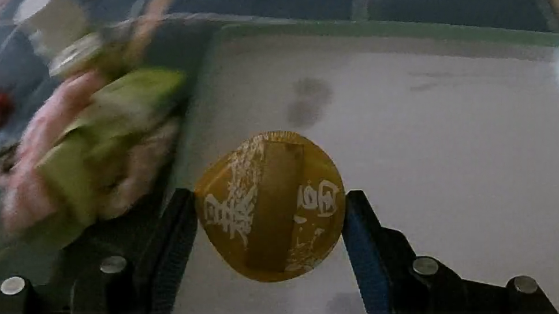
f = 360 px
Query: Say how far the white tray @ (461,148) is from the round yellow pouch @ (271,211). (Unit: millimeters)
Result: 158 millimeters.
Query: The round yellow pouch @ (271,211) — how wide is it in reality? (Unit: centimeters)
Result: 4.7 centimeters.
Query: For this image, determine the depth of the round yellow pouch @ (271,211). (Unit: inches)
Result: 4.1 inches.
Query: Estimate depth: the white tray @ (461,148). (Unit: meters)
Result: 0.202 meters.
